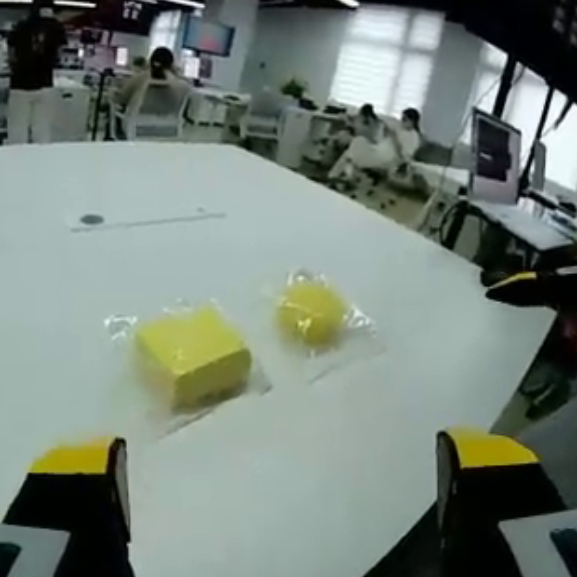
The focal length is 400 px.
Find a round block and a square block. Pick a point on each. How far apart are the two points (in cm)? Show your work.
Round block: at (313, 309), depth ≈ 43.0 cm
Square block: at (192, 354), depth ≈ 32.0 cm
Difference across the image ≈ 11.2 cm
Depth difference = 43.0 − 32.0 = 11.0 cm
Total distance = √(difference across the image² + depth difference²) = √(11.2² + 11.0²) = 15.7 cm
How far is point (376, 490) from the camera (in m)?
0.27
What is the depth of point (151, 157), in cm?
101.4
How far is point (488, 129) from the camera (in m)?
0.92
